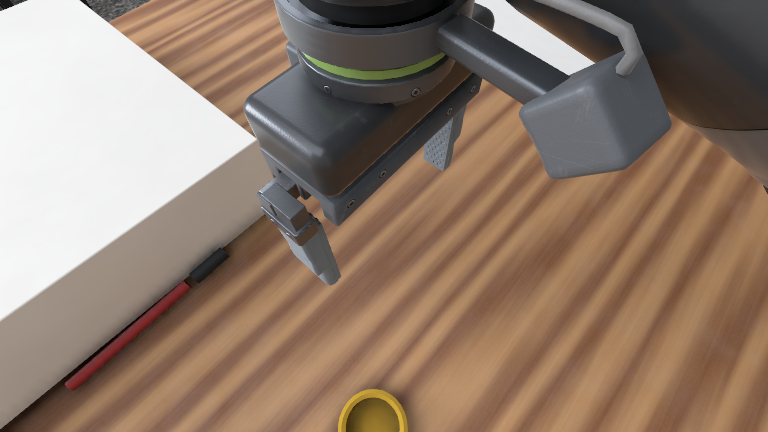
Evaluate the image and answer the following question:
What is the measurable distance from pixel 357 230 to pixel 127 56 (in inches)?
16.04

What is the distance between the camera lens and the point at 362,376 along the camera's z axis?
0.423 m

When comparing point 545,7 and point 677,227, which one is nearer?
point 545,7

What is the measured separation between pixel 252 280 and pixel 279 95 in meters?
0.395

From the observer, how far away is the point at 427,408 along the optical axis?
1.329 ft

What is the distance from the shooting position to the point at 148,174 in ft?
1.336

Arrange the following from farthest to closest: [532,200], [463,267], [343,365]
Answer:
[532,200] > [463,267] > [343,365]

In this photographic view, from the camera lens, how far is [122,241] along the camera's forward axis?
0.373 metres

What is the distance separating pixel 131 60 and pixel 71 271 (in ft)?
1.051

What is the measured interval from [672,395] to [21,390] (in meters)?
0.702

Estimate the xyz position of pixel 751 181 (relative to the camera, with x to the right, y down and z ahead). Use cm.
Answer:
(54.4, -5.1, 54.0)

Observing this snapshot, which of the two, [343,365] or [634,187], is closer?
[343,365]

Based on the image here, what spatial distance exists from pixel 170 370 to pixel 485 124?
1.861 ft

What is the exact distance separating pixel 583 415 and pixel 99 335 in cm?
55.3

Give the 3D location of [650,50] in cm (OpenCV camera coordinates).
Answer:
(6.6, -4.1, 9.1)

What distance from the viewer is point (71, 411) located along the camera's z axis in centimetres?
41.3

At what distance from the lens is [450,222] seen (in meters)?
0.519

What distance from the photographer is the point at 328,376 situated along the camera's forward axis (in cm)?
42.4

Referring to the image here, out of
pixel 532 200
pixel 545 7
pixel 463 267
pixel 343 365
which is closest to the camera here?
pixel 545 7

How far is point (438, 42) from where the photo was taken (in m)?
0.113

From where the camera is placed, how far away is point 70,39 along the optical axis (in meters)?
0.536

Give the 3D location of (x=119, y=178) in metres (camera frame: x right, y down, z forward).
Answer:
(-0.293, -0.042, 0.404)

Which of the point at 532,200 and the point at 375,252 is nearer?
the point at 375,252
